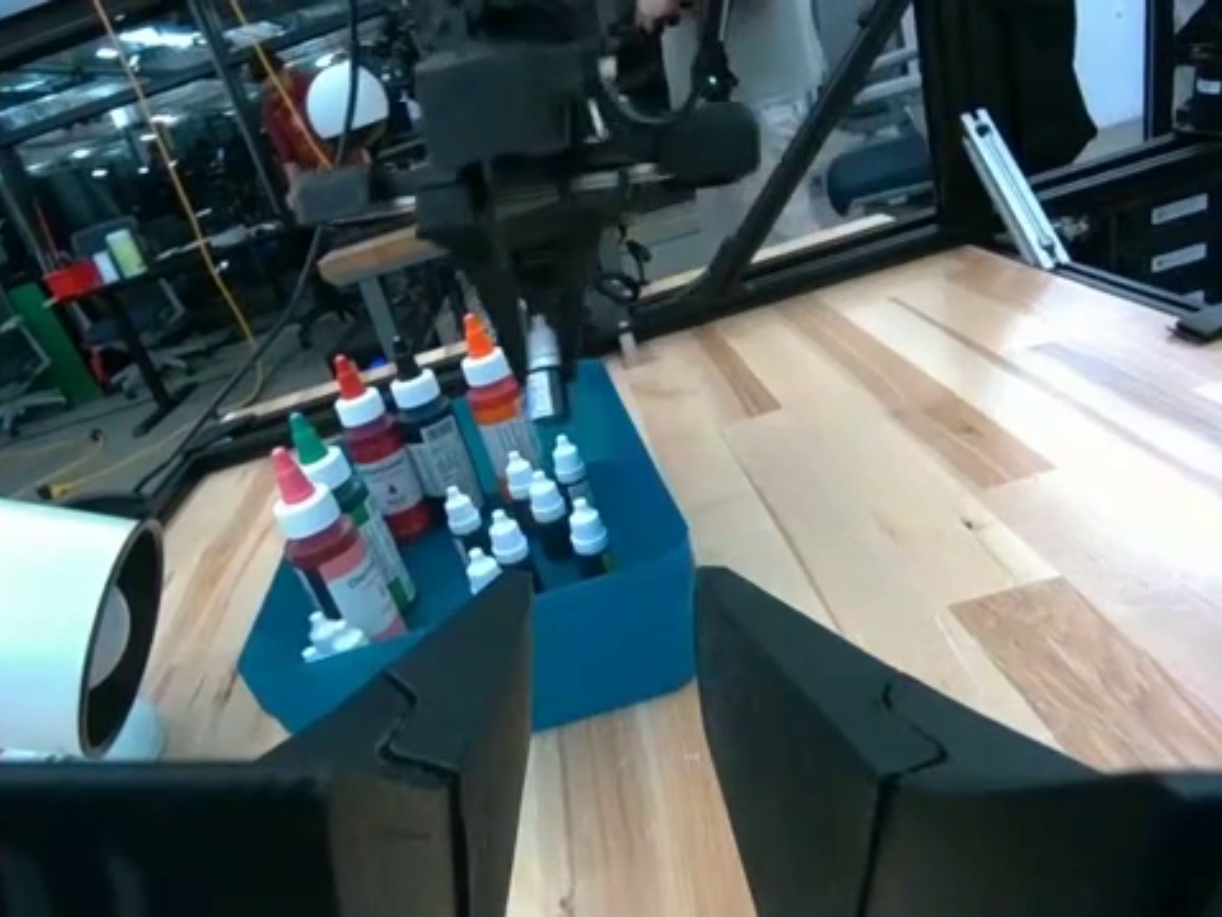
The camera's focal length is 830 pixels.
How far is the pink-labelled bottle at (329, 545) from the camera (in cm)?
37.4
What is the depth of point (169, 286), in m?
3.623
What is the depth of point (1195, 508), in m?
0.343
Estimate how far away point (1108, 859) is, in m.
0.038
